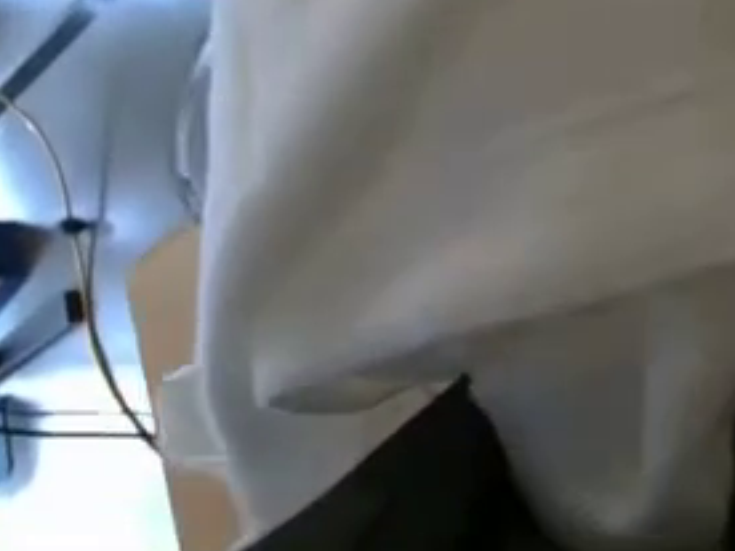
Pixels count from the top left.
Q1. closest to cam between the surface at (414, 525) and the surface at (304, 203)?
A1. The surface at (414, 525) is nearer.

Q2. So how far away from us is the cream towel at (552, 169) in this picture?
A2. 7.9 cm.

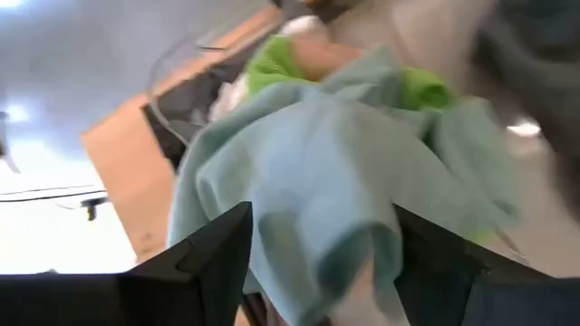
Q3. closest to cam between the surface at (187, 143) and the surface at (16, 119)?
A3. The surface at (187, 143) is nearer.

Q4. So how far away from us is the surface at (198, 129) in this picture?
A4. 30.8 cm.

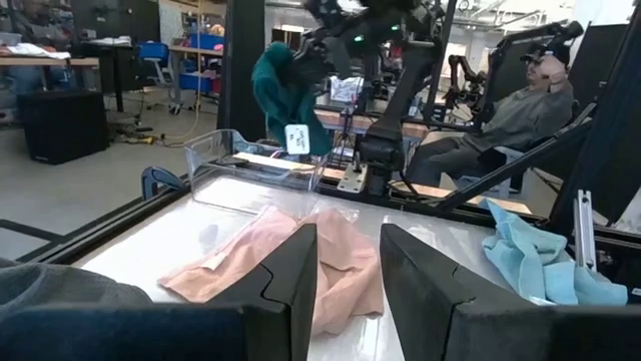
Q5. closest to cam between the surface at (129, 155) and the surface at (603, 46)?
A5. The surface at (603, 46) is nearer.

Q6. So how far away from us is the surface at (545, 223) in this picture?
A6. 63.7 cm.

